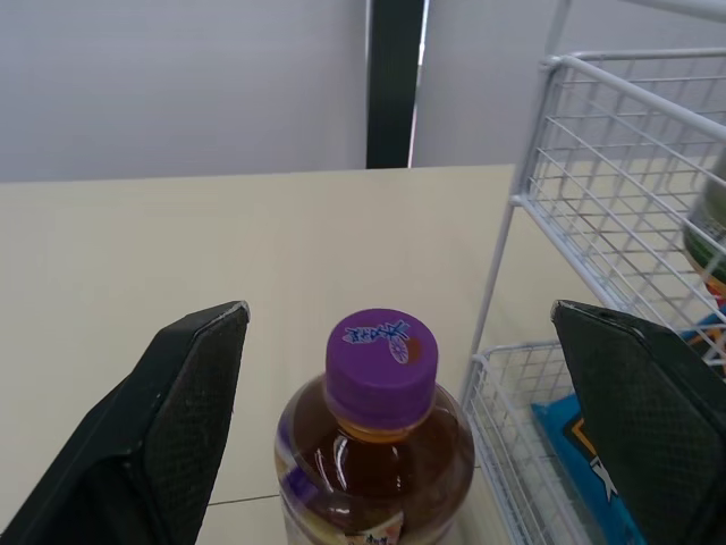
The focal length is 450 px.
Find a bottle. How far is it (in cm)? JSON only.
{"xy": [374, 445], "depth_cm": 11.8}
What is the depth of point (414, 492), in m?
0.12
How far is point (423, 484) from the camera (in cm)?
11.9
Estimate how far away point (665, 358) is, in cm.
6.9
